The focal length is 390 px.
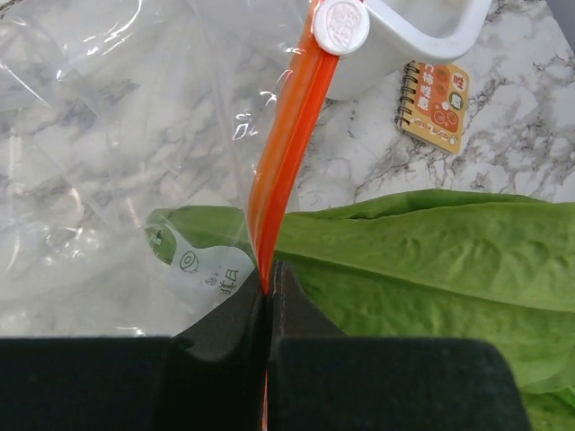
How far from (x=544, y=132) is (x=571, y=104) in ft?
0.254

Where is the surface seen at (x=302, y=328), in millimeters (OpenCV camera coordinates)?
(3, 24, 83)

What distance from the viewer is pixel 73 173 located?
29.8cm

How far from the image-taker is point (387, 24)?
23.9 centimetres

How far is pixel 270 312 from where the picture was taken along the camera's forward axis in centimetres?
9.7

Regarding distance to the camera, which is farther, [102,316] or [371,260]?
[102,316]

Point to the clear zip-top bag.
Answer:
(77, 153)

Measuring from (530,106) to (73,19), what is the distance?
51.8cm

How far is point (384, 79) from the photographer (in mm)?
418

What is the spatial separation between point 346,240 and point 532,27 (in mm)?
544

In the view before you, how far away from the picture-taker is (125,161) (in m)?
0.313

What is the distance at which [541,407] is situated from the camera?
140mm

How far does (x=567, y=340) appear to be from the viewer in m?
0.132

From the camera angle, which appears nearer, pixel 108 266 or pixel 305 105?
pixel 305 105

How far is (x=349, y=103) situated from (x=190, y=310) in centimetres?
25.2

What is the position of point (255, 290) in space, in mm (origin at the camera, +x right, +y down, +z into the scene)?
(-9, 21, 110)

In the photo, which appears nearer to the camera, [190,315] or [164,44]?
[190,315]

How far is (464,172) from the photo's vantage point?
43.9cm
